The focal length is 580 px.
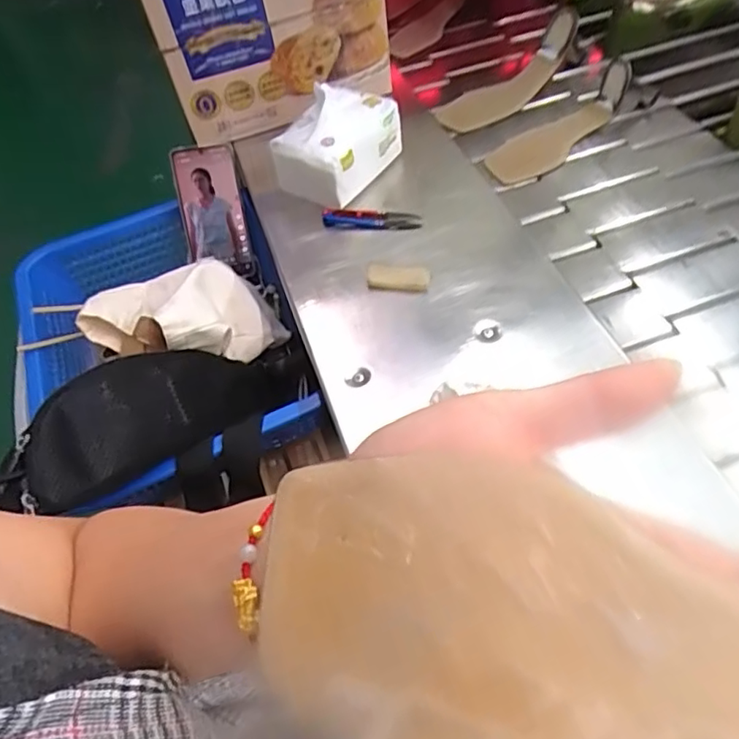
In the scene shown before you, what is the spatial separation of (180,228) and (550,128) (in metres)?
0.52

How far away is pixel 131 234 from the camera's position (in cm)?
77.4

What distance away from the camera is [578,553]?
143 mm

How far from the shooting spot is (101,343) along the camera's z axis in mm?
638

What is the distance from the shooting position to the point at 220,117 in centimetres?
73.0

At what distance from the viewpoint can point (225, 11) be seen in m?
0.66

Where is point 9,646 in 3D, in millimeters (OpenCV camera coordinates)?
(-111, 85, 178)

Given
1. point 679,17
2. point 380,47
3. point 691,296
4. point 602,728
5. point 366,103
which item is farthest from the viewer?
point 679,17

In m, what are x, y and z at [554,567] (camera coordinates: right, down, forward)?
(0.045, 0.049, 0.142)

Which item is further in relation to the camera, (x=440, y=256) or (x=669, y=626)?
(x=440, y=256)

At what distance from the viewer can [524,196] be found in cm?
68.7

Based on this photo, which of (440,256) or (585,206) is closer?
(440,256)

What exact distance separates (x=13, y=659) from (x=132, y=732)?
0.04m

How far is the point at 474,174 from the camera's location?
2.312ft

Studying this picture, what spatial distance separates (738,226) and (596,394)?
0.59 m

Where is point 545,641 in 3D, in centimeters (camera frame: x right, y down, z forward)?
(4.1, 6.4, 13.6)

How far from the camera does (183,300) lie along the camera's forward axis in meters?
0.59

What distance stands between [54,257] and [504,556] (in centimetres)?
77.8

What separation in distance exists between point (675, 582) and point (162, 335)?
529 millimetres

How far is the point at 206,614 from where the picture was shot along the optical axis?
201 mm

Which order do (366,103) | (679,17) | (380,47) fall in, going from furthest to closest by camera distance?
(679,17), (380,47), (366,103)

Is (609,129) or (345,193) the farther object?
(609,129)

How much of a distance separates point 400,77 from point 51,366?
2.199 ft
